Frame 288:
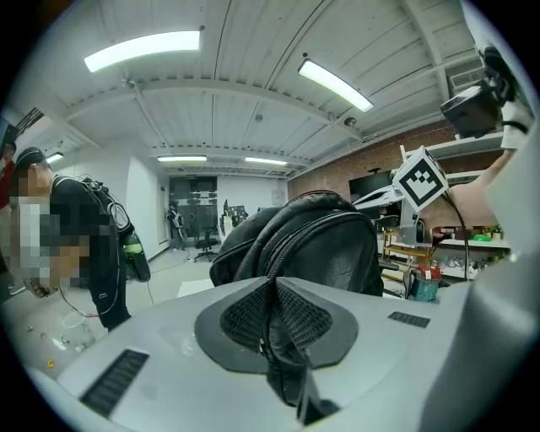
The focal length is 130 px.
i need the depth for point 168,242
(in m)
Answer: 3.57 metres.
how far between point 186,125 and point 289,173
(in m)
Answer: 3.76 metres.
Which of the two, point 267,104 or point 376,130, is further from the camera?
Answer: Point 376,130.
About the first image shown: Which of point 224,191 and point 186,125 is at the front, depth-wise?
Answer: Point 186,125.
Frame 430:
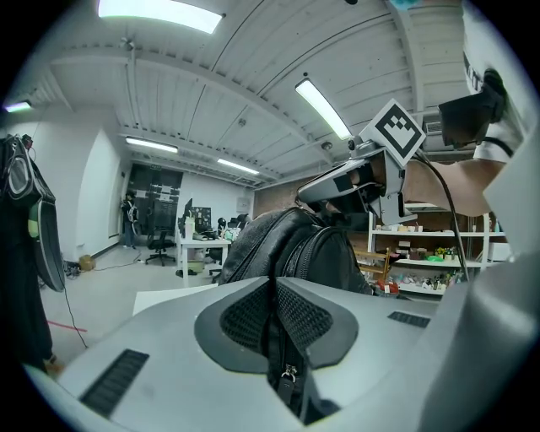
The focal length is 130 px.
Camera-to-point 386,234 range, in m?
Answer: 2.03 metres.
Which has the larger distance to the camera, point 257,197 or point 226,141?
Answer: Point 257,197.
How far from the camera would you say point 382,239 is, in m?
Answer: 2.07 metres.
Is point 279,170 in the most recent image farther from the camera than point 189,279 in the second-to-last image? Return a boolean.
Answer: True
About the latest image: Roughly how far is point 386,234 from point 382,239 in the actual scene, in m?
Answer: 0.11 metres.
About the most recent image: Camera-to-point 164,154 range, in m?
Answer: 2.76 metres.
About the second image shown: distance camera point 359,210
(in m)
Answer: 0.19 metres.
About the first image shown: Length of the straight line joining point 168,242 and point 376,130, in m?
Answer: 6.75 metres.
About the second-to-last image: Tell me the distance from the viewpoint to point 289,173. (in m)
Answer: 4.85 metres.
